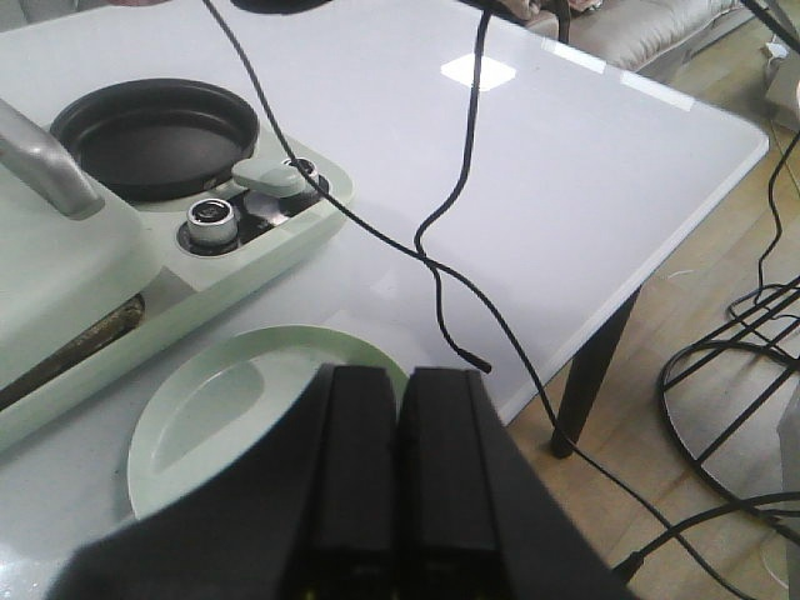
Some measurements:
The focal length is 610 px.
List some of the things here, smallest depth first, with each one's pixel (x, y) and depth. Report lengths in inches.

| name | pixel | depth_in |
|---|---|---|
| light green plate | [226, 396] | 16.7 |
| black frying pan | [154, 139] | 21.7 |
| beige cushion | [545, 23] | 54.5 |

